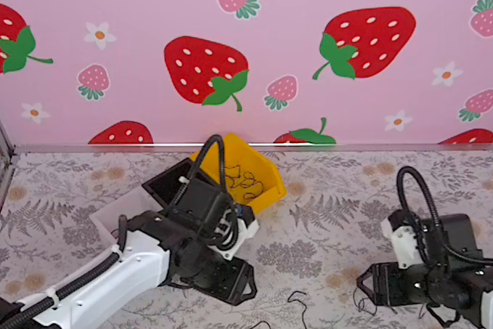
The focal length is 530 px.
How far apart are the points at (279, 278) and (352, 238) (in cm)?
18.3
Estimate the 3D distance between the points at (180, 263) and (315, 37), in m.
0.624
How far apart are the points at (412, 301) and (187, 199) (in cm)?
37.3
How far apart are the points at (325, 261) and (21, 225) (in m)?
0.629
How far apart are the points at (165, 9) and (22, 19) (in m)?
0.278
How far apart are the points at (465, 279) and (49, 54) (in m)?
0.886
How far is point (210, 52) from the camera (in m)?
1.089
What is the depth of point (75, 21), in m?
1.031
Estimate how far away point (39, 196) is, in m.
1.148
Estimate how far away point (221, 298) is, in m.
0.767
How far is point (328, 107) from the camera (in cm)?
118.5
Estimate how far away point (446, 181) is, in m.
1.179
